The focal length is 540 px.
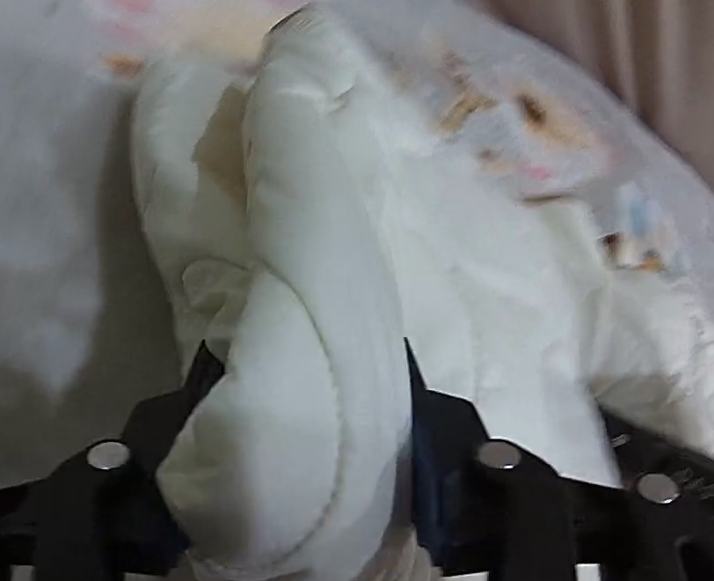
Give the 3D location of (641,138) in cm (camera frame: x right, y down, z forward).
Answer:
(38.4, -18.7, 62.9)

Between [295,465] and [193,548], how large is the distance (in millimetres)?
22

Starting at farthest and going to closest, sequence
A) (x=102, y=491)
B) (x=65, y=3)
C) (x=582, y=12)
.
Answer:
(x=582, y=12), (x=65, y=3), (x=102, y=491)

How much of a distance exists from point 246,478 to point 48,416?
0.340ft

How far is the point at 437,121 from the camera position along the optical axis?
393 mm

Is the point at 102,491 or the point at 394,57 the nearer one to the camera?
the point at 102,491

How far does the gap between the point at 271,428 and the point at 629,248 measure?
0.456 m

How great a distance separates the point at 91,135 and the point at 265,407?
192 millimetres

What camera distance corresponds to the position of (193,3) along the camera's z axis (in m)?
0.304

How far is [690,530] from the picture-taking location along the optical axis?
0.062 m

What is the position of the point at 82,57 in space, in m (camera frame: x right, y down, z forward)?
(-0.144, -0.120, 0.239)

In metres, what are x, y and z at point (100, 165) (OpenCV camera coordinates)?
(-0.109, -0.052, 0.208)

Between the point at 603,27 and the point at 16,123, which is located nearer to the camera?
the point at 16,123

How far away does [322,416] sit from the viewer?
0.086 meters

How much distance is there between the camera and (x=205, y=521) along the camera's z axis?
0.073m

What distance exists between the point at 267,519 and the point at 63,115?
21.5 cm

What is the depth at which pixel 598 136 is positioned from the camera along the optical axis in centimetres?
52.3

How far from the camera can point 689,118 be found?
2.055 ft

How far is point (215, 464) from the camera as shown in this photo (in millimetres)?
75

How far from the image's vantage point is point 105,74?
0.795ft

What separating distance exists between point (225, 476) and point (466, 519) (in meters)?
0.036

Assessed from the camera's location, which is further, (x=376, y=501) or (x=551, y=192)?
(x=551, y=192)

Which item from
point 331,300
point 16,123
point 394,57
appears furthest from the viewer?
point 394,57
